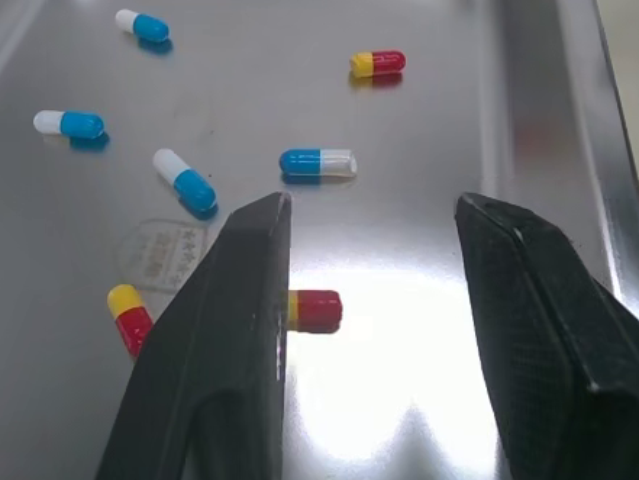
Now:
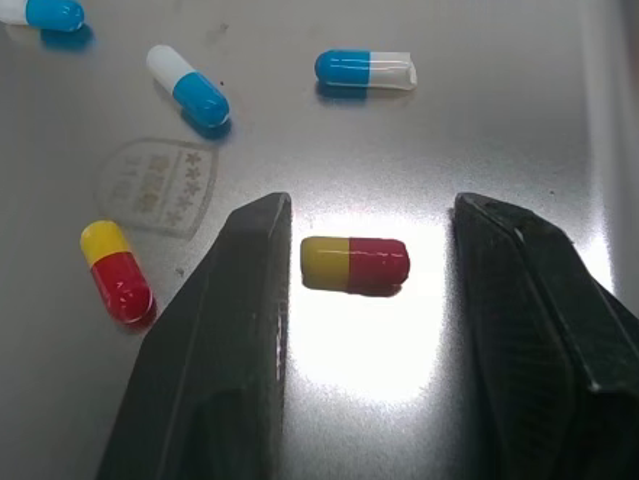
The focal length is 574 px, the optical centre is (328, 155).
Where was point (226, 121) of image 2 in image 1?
[214, 205]
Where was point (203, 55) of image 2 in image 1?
[195, 153]
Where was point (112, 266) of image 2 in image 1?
[131, 317]
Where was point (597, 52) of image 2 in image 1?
[493, 142]
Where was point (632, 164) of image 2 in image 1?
hidden
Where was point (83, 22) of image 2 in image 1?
[103, 131]
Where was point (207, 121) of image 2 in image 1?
[199, 206]
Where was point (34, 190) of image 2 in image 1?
[69, 262]
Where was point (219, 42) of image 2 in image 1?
[207, 143]
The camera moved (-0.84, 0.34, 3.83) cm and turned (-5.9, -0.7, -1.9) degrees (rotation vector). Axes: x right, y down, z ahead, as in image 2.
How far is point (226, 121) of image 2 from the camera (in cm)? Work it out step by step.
Same point in image 1: (214, 205)
Lens distortion: small
With the camera's turn undone = (214, 205) rotated by (5.9, 0.7, 1.9) degrees = (221, 142)
Shift in y = 142 − 121 = 21 px
Pixels from centre = 142 − 155 = -13 px
Depth = (focal length × move down − pixels from centre × move ahead) / shift = (574 × 0.34 − (-13) × 3.83) / 21 = (195.16 − (-49.79)) / 21 = 244.95 / 21 = 11.7 cm
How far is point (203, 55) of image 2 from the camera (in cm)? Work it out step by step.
Same point in image 1: (195, 153)
Lens distortion: small
With the camera's turn undone = (195, 153) rotated by (5.9, 0.7, 1.9) degrees = (203, 89)
Shift in y = 89 − 55 = 34 px
Pixels from centre = 89 − 155 = -66 px
Depth = (focal length × move down − pixels from centre × move ahead) / shift = (574 × 0.34 − (-66) × 3.83) / 34 = (195.16 − (-252.78)) / 34 = 447.94 / 34 = 13.2 cm
